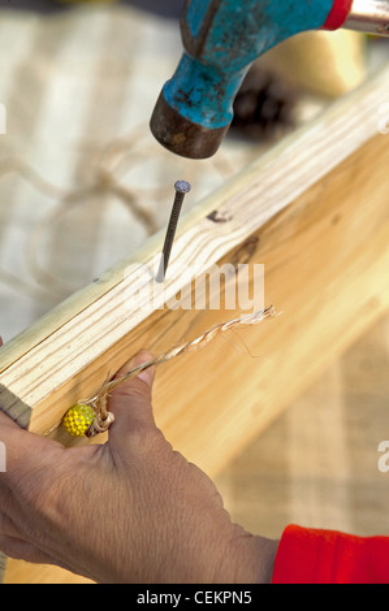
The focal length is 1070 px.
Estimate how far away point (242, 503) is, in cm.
64.9
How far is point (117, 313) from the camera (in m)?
0.437
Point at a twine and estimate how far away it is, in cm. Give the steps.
Pixel: (158, 360)
Edges: (87, 430), (272, 306)
Span in the image = √((272 - 87)² + (430 - 306)²) = 223 px
True span ≈ 9.0 cm
Depth = focal length × true span / span in the image = 1070 × 9.0 / 223 = 43.2 cm
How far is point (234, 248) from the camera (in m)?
0.474
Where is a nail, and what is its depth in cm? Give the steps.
Pixel: (172, 228)
Edges: (159, 281), (184, 181)
Span in the image = √((184 - 159)² + (281 - 181)²) = 103 px
True span ≈ 4.1 cm
Depth = focal length × true span / span in the image = 1070 × 4.1 / 103 = 42.6 cm
